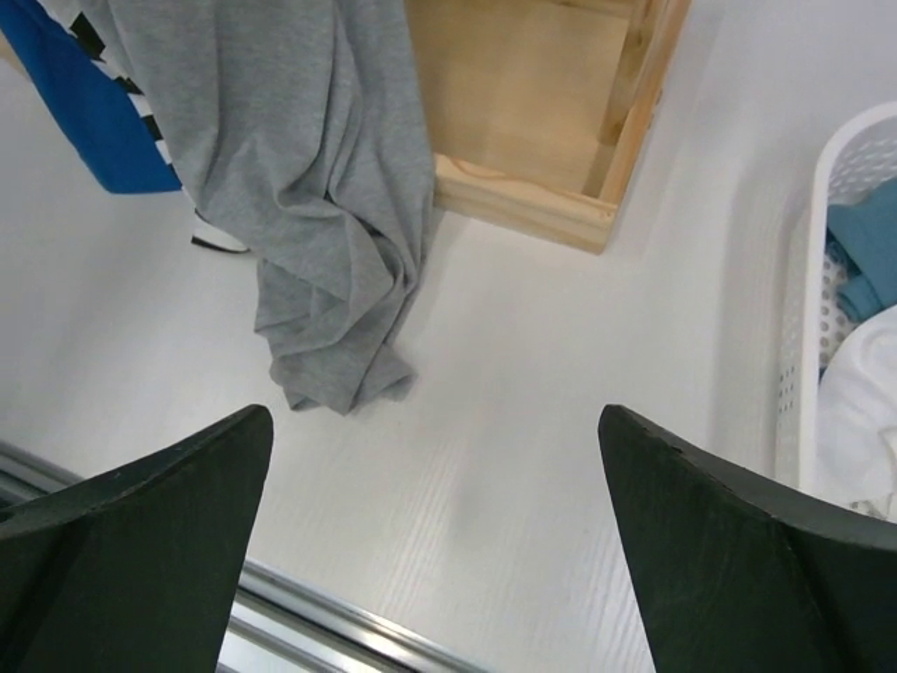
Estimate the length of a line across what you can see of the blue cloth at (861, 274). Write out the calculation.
Actual size ≈ 8.4 cm
Opposite edges: (861, 202), (861, 321)
Size in pixels = 321 - 202 = 119 px
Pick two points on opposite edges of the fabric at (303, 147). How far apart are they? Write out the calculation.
Actual size ≈ 17.6 cm
Opposite edges: (199, 211), (415, 81)
Size in pixels = sqrt((415 - 199)^2 + (211 - 81)^2) = 252 px
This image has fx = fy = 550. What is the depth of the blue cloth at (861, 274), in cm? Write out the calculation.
Distance = focal length * actual size / size in pixels = 550 * 8.4 / 119 = 38.8 cm
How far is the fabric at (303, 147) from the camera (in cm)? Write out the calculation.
Distance = focal length * actual size / size in pixels = 550 * 17.6 / 252 = 38.4 cm
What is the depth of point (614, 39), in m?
0.47
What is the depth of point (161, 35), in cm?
31.3
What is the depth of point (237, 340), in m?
0.44
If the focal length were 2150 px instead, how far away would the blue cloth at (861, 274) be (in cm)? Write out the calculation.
Distance = focal length * actual size / size in pixels = 2150 * 8.4 / 119 = 151.8 cm
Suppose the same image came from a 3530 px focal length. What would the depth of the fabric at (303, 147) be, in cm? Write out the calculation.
Distance = focal length * actual size / size in pixels = 3530 * 17.6 / 252 = 246.5 cm
